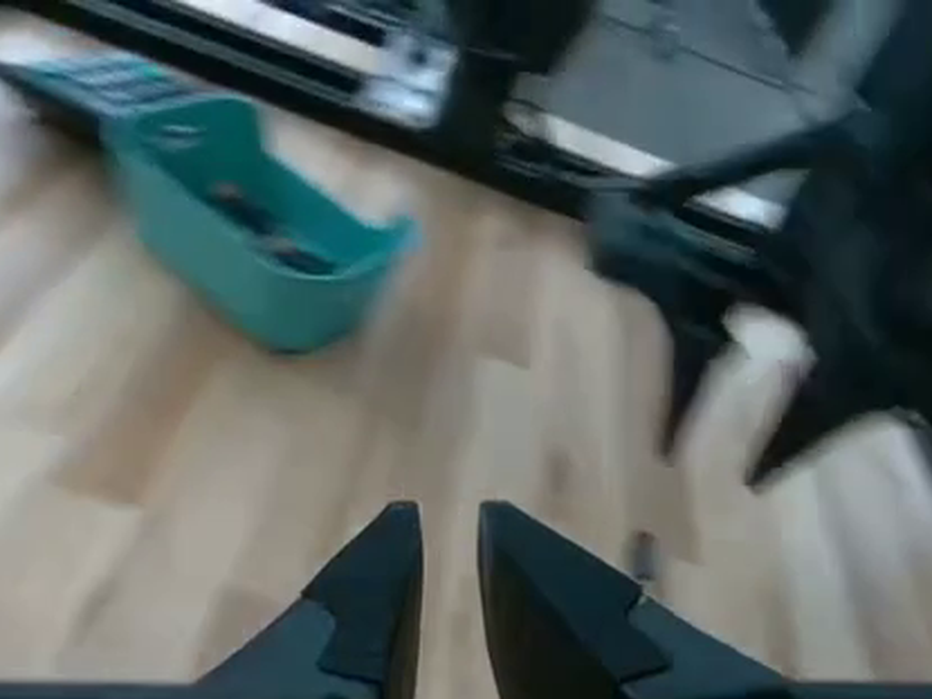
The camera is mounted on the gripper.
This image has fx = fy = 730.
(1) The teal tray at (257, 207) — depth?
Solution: approx. 43.5 cm
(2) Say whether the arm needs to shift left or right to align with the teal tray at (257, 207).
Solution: left
